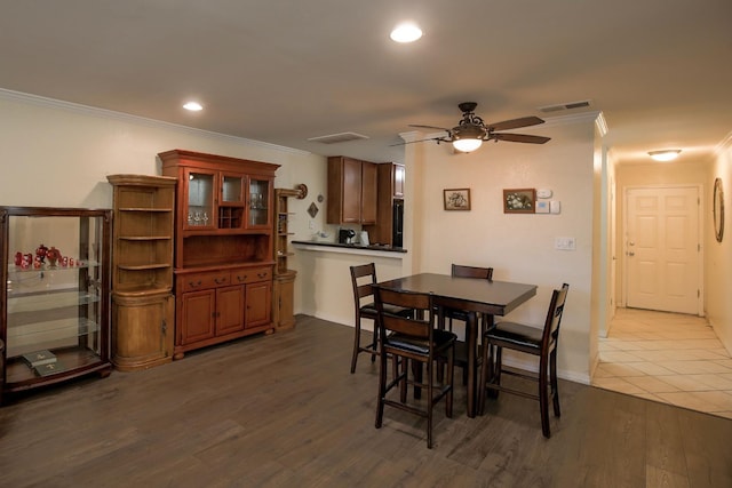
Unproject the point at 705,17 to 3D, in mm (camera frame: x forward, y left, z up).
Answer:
(1917, -1602, 1070)

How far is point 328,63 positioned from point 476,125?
1.15 meters

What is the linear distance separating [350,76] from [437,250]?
7.52ft

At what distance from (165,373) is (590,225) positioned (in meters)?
3.99

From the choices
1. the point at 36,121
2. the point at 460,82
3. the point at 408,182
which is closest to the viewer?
the point at 460,82

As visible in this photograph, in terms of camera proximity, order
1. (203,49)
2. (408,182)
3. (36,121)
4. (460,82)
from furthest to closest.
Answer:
(408,182) > (36,121) > (460,82) > (203,49)

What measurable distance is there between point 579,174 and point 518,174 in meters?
0.53

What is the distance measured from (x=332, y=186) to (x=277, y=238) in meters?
1.50

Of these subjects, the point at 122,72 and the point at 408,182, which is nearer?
the point at 122,72

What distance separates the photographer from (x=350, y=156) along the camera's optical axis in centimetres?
605

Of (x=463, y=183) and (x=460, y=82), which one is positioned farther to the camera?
(x=463, y=183)

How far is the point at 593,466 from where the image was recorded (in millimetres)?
2363

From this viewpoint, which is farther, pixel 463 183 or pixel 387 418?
pixel 463 183

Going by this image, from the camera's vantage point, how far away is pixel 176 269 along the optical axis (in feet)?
13.2

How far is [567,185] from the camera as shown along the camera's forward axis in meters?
3.67

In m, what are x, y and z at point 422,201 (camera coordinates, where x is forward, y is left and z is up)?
(4.59, -0.64, 0.48)

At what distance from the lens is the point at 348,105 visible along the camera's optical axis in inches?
137

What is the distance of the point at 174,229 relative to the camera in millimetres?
4043

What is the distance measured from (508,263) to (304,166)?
127 inches

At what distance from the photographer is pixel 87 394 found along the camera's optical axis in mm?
3150

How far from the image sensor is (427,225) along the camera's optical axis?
4582 mm

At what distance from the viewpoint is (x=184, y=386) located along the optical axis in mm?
3348

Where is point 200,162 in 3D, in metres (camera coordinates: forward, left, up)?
(4.17, 1.70, 0.83)
